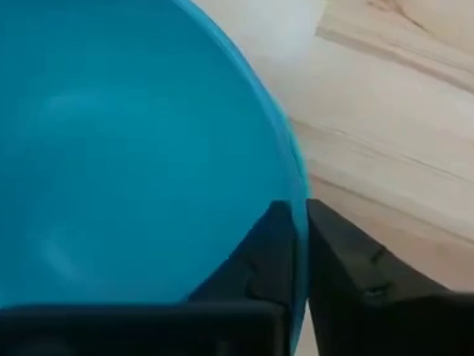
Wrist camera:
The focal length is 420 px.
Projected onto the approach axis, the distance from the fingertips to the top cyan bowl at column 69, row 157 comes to 5.6 cm.
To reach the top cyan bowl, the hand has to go left.
